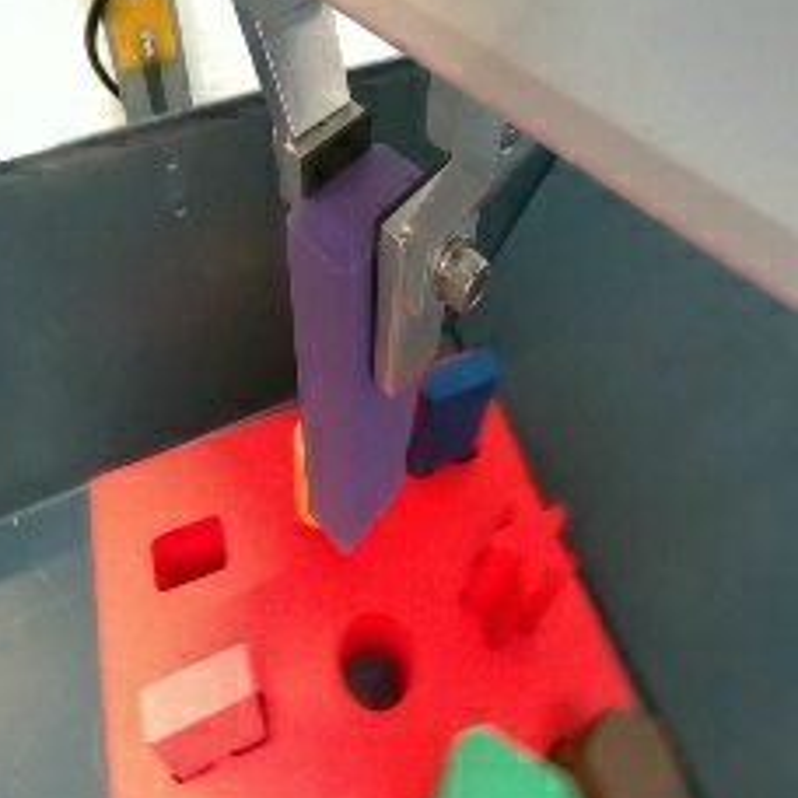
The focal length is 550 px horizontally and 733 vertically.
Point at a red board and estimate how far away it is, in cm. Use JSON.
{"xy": [337, 785], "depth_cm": 23.3}
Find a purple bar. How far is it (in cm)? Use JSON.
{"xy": [358, 439], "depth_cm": 16.7}
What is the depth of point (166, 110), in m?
0.322
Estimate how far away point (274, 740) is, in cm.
24.0
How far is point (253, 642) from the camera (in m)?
0.258
